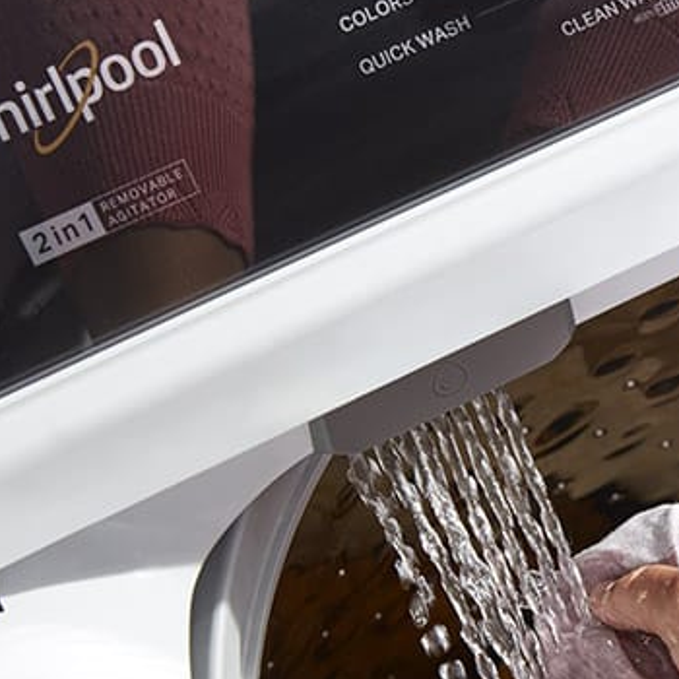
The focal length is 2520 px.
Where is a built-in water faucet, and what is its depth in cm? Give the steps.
Position in the image: (445, 383)
Opposite edges: (315, 447), (573, 321)
Size in the image = √((573 − 315)² + (447 − 321)²) = 287 px
Real size ≈ 15.9 cm
Depth = focal length × real size ÷ size in the image = 2520 × 15.9 ÷ 287 = 139.6 cm
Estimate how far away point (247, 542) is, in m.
1.48
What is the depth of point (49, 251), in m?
1.22
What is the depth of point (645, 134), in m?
1.28
